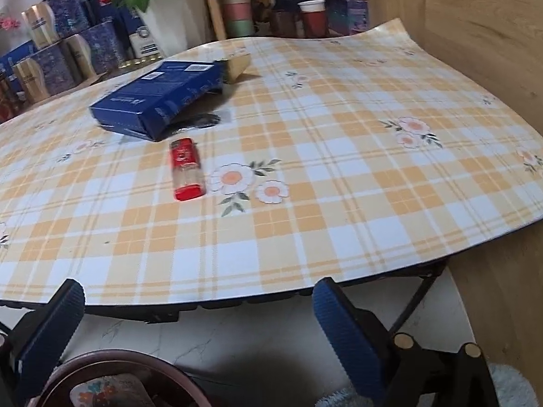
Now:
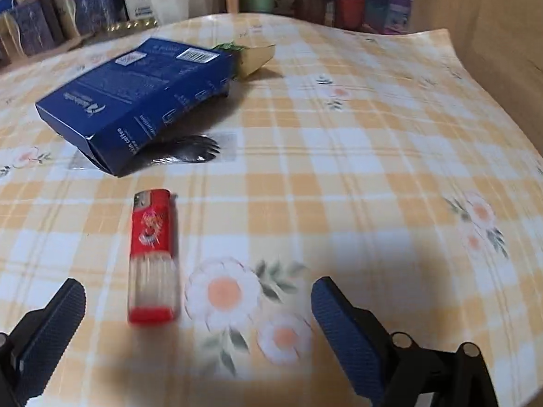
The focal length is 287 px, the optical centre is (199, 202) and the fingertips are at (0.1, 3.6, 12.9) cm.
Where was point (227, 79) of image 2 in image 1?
[220, 80]
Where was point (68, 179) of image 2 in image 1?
[121, 149]
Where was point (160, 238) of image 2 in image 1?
[189, 157]
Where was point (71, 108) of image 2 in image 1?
[120, 104]
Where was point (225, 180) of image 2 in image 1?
[225, 131]
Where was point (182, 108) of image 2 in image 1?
[193, 96]
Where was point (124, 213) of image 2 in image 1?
[165, 156]
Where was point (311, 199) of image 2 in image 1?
[280, 131]
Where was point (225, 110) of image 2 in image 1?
[221, 100]
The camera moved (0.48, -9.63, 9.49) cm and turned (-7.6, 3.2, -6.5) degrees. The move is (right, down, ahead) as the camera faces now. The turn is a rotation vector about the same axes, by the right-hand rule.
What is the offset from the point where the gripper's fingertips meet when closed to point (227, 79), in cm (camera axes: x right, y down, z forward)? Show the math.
In image 1: (220, 80)
Lens distortion: too large to triangulate
Depth by eye ~ 23.3 cm
Right of the camera ~ 2.4 cm
Down from the camera ~ -10.7 cm
Offset = (right, down, depth) - fingertips = (2.4, -10.7, 23.3) - (0.1, 3.6, 12.9) = (2.3, -14.3, 10.4) cm
Between the fingers? no
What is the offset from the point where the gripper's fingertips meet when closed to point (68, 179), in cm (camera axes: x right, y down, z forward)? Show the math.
In image 1: (121, 149)
Lens distortion: small
Without the rotation = (121, 149) rotated by (7.6, -3.2, 6.5) degrees = (109, 97)
Shift in y = 97 - 179 = -82 px
Pixels from centre = 97 - 202 = -105 px
Depth = (focal length * move down - pixels from centre * move ahead) / shift = (287 * (-9.63) - (-105) * 9.49) / (-82) = (-2763.81 - (-996.45)) / (-82) = -1767.36 / (-82) = 21.6 cm
Right of the camera ~ -10.6 cm
Down from the camera ~ -1.9 cm
Offset = (right, down, depth) - fingertips = (-10.6, -1.9, 21.6) - (0.1, 3.6, 12.9) = (-10.7, -5.5, 8.7) cm
Between the fingers? no
